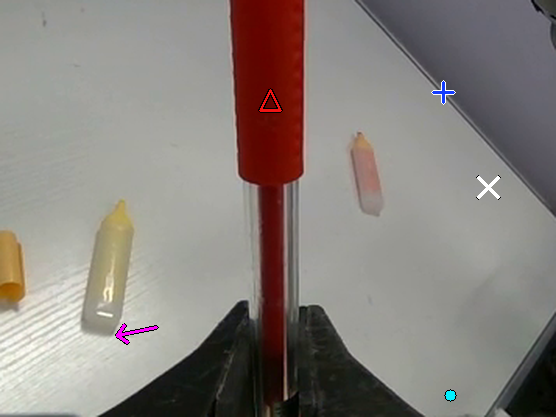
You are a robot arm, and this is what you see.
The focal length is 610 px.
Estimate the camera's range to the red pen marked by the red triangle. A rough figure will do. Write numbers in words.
Eighty-seven millimetres.
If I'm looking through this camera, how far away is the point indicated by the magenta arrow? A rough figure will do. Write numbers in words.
Four hundred two millimetres.
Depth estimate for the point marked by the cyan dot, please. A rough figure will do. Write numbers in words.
Five hundred nine millimetres.
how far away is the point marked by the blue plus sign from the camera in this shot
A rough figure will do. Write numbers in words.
Eight hundred twenty-five millimetres.
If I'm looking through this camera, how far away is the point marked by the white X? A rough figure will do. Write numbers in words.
Seven hundred thirty-five millimetres.
